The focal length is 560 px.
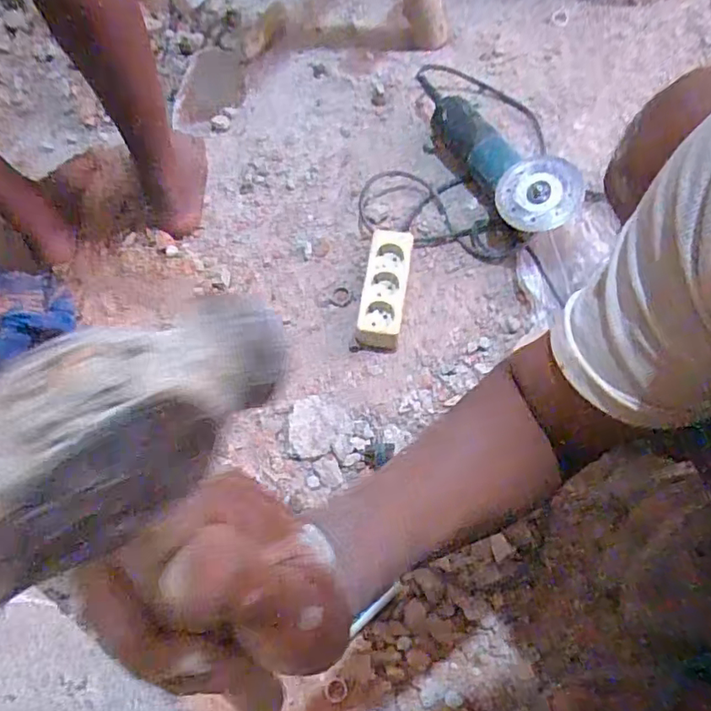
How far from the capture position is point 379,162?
0.864 metres

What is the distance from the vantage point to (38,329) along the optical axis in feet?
2.410

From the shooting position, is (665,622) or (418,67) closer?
(665,622)

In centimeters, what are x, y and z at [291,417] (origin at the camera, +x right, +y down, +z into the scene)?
(-8.0, 7.8, 69.7)

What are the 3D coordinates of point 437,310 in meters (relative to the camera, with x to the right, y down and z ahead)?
(0.109, -0.059, 0.762)

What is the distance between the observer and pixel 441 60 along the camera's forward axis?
3.038 feet

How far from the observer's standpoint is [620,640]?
0.571 meters

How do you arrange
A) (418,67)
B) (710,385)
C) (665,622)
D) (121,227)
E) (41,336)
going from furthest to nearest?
1. (418,67)
2. (121,227)
3. (41,336)
4. (665,622)
5. (710,385)

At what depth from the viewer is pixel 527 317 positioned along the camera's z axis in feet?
2.481

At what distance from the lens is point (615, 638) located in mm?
574

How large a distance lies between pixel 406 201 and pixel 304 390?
32.1 centimetres

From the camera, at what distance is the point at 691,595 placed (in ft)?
1.839

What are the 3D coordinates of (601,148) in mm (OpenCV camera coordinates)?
(355, -298, 841)

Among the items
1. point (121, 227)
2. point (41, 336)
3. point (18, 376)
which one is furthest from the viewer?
point (121, 227)

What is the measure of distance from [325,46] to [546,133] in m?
0.394

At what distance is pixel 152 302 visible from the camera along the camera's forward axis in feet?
2.582

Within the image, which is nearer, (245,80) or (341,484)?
(341,484)

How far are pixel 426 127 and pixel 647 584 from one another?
70.2 cm

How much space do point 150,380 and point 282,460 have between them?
22.88 inches

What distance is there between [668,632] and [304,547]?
21.42 inches

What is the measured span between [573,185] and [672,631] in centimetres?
51.9

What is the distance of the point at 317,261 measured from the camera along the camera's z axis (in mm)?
810

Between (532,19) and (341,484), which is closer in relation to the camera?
(341,484)
